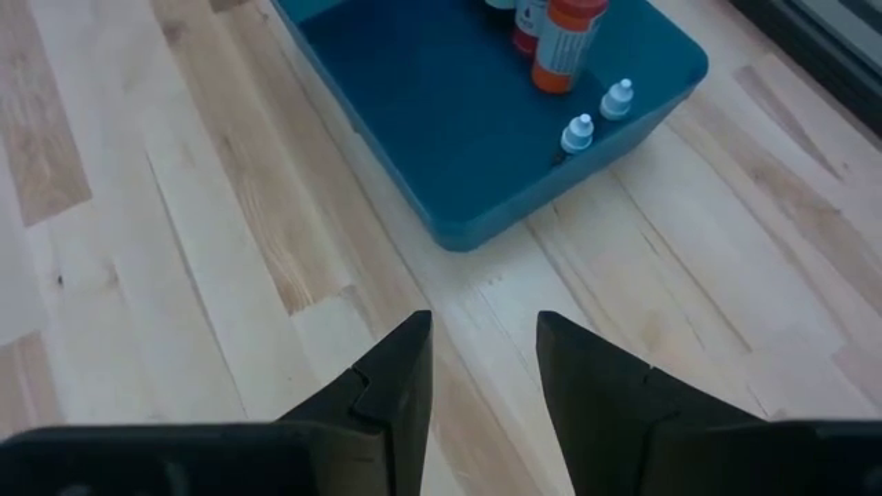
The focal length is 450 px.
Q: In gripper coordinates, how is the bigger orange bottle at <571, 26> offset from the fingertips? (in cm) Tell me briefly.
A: Shift 6.8cm right, 8.8cm up and 20.6cm forward.
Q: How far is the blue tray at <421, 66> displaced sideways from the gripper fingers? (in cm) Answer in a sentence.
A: Centering the tool tip on the blue tray at <421, 66> calls for a sideways translation of 2.7cm left.
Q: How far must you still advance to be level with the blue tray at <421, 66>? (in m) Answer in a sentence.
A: Only counting the approach direction, the blue tray at <421, 66> is forward of the fingertip plane by 0.269m.
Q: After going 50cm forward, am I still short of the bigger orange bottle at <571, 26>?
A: no
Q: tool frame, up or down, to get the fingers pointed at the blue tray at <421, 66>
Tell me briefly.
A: Shift up.
